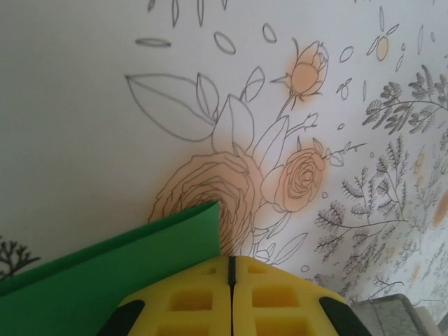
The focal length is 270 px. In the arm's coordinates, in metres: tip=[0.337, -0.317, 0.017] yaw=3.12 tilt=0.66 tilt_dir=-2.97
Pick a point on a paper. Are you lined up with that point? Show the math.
Paper: at (105, 269)
Where the gripper would land if lowered straight down: (228, 265)
Error right in the picture ≈ -0.039 m
Error up in the picture ≈ 0.018 m
Picture right, in the arm's axes = (cos(yaw), sin(yaw)) = (cos(3.12), sin(3.12)) = (-1.000, 0.022)
Picture up, in the arm's axes = (-sin(yaw), cos(yaw)) = (-0.022, -1.000)
Move = error right × picture right + error up × picture up = -0.039 × (-1.000, 0.022) + 0.018 × (-0.022, -1.000) = (0.039, -0.019) m
Goal = tip + move = (0.337, -0.317) + (0.039, -0.019) = (0.376, -0.336) m
Distance to move = √(0.039² + (-0.019)²) = 0.043 m
Lined up (within 0.02 m)? 0.043 ≥ 0.02, so no
